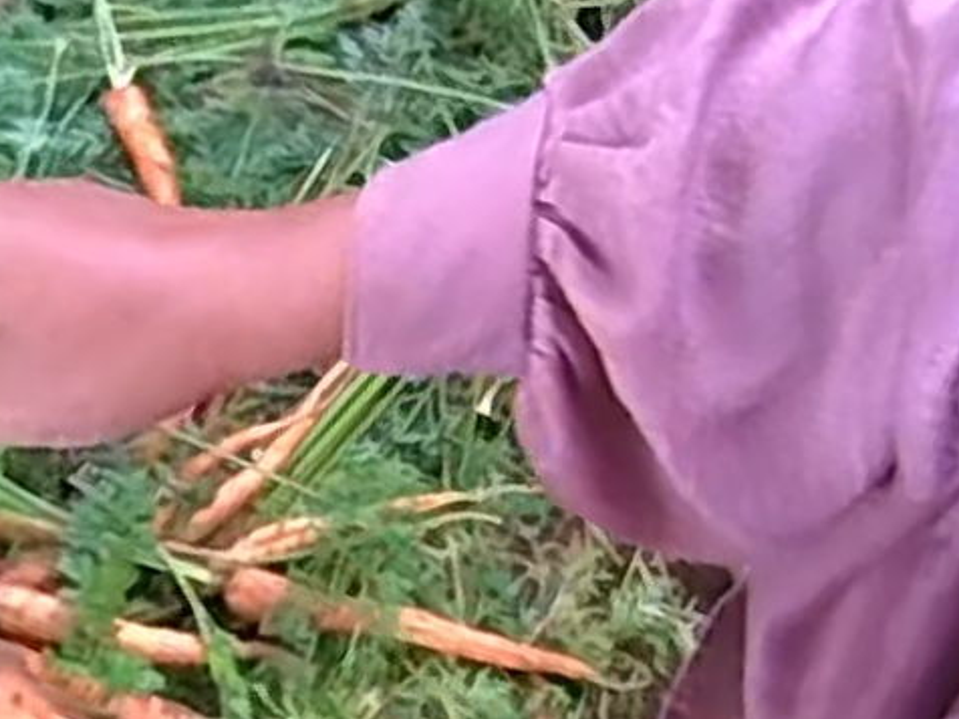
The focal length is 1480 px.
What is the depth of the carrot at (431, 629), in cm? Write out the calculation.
Edges: (220, 590), (590, 664)
Physical span ≈ 18.9 cm
Span in the image = √((590 − 220)² + (664 − 590)²) = 377 px
Distance from the camera = focal length × physical span / span in the image = 1480 × 18.9 / 377 = 74.2 cm
